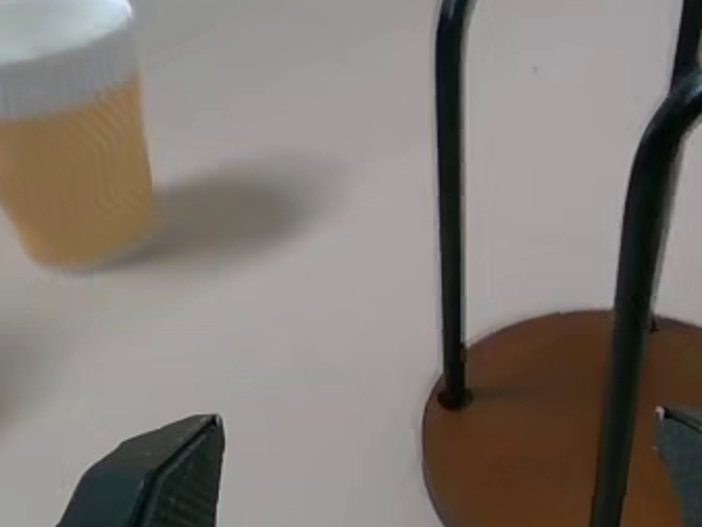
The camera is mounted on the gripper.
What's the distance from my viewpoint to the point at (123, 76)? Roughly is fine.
0.29 metres

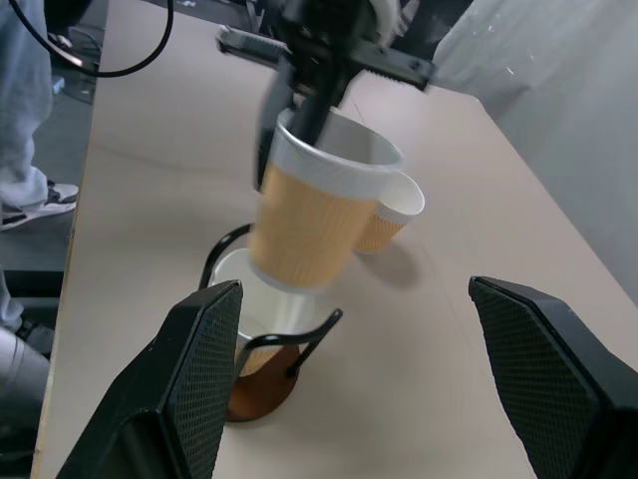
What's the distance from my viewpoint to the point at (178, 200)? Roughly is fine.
0.41 metres

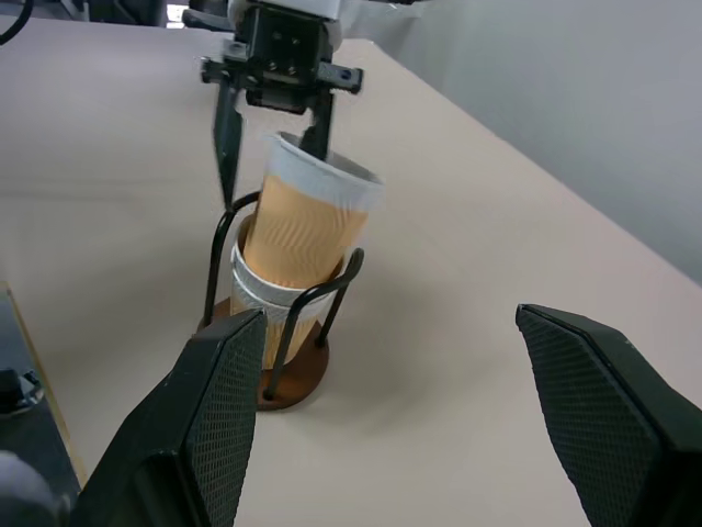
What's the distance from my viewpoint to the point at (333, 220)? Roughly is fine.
0.24 metres

